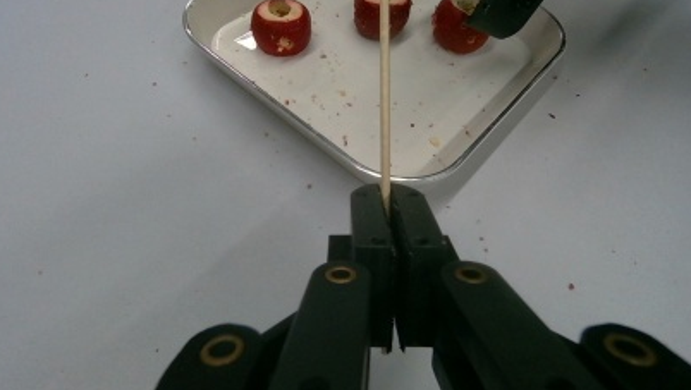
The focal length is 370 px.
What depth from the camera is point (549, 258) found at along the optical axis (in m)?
0.145

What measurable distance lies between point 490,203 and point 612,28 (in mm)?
165

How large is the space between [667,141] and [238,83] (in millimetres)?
208

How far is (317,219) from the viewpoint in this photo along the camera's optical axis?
146 millimetres

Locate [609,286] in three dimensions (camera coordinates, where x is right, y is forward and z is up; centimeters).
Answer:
(10.0, 14.1, -3.5)

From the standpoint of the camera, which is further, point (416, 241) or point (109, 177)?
point (109, 177)

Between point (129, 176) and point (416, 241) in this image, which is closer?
point (416, 241)

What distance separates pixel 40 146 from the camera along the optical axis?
0.502ft

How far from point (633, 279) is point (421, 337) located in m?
0.117

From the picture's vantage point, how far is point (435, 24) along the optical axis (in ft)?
0.630

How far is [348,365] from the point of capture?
0.050 metres

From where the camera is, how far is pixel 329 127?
0.166 meters

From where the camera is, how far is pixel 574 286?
0.459 ft

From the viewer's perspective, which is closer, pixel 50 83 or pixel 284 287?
pixel 284 287

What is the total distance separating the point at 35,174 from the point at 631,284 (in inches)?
9.31

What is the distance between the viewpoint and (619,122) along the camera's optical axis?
186mm

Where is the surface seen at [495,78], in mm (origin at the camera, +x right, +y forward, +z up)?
(77, 192, 60)

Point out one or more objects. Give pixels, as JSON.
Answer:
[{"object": "skewer", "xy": [382, 98]}]
